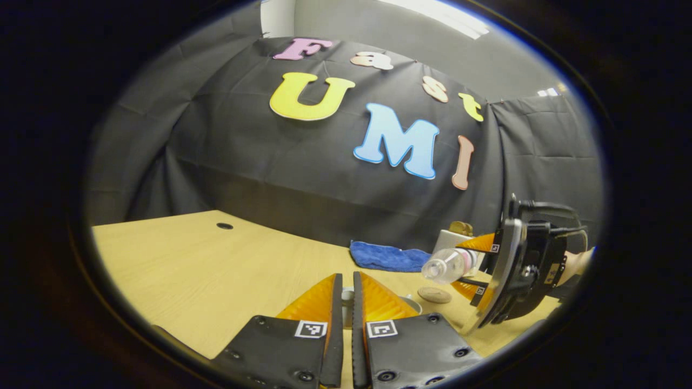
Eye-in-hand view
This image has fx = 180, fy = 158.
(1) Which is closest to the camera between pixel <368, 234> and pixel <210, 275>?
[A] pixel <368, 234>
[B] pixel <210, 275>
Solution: [B] pixel <210, 275>
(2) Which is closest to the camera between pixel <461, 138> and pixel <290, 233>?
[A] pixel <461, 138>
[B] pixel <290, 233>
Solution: [B] pixel <290, 233>
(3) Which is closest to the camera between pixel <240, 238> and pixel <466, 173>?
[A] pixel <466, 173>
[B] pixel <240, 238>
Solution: [B] pixel <240, 238>
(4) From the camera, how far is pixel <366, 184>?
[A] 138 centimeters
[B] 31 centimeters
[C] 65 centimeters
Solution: [C] 65 centimeters
